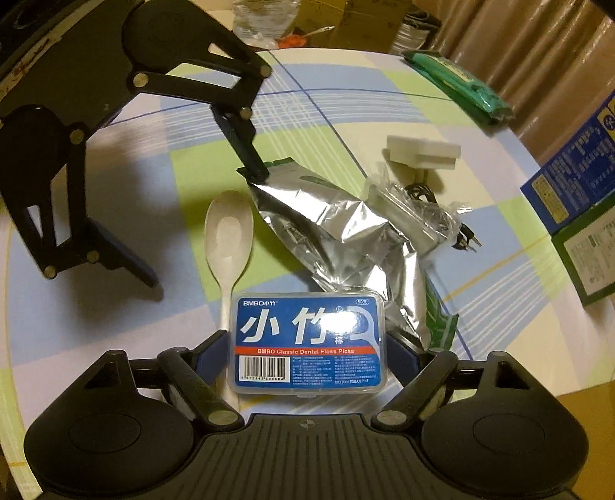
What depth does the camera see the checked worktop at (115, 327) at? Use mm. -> 149
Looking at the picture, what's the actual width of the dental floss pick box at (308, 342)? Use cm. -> 4.7
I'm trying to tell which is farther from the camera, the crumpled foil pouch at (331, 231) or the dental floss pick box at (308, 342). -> crumpled foil pouch
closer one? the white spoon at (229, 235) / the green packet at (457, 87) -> white spoon
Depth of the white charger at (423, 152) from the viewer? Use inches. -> 8.9
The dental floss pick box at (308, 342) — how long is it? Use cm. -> 6.8
